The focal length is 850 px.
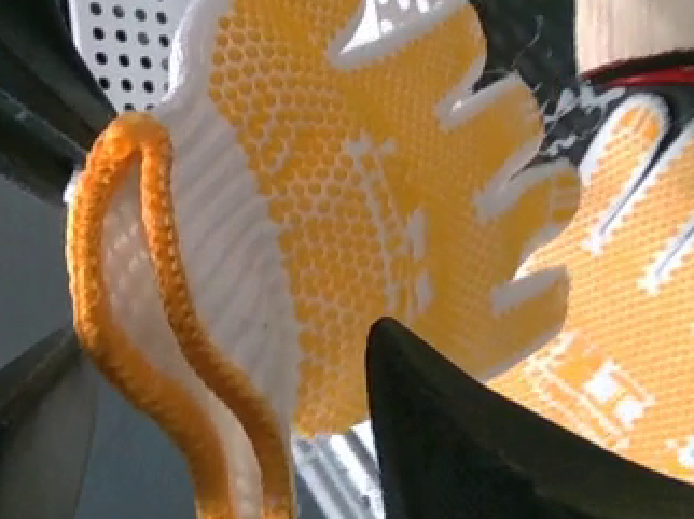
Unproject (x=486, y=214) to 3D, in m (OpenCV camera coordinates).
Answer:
(0.030, -0.010, 0.192)

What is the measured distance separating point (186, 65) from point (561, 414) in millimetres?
289

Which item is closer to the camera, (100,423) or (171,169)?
(171,169)

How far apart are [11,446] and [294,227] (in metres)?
0.069

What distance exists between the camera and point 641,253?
35.4 cm

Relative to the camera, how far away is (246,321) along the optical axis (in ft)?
0.420

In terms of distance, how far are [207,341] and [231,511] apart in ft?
0.089

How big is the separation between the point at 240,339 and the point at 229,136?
0.035 metres

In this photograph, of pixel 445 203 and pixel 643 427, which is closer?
pixel 445 203

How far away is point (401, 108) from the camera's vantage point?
0.175 m

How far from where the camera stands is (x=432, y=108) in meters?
0.181

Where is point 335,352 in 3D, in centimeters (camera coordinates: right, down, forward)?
(-0.2, 1.6, 14.8)

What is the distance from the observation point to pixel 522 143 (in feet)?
0.661

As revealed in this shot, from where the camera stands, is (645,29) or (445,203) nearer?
(445,203)

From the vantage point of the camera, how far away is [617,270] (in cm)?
36.2

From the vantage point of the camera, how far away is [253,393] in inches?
4.84

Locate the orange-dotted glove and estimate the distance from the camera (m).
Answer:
(354, 158), 0.163 m

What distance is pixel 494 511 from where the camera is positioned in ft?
0.241
